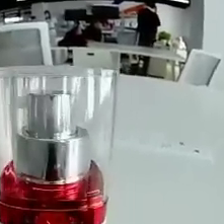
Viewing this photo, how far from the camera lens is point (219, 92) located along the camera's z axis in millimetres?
858

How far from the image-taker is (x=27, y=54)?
1023 millimetres

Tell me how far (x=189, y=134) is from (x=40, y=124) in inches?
16.59

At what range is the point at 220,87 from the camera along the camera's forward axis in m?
2.393

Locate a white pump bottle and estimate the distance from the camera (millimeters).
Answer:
(51, 199), 59 millimeters

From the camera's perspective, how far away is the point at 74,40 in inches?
89.74

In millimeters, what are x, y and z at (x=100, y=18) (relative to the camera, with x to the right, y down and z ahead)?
(-127, -1997, 4319)

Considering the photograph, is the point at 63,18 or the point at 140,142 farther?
the point at 63,18

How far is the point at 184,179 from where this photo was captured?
11.48 inches

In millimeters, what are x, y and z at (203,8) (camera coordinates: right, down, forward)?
(1142, -1217, 2164)

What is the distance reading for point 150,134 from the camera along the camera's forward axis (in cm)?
41.6

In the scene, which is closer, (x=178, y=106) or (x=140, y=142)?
(x=140, y=142)

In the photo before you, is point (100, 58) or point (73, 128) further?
point (100, 58)

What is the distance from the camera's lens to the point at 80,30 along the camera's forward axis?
233.8 cm

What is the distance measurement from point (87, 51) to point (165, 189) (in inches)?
79.22

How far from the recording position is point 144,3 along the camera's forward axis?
186.51 inches

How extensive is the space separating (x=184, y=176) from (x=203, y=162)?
64 millimetres

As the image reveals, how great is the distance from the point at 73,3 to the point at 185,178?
519.6cm
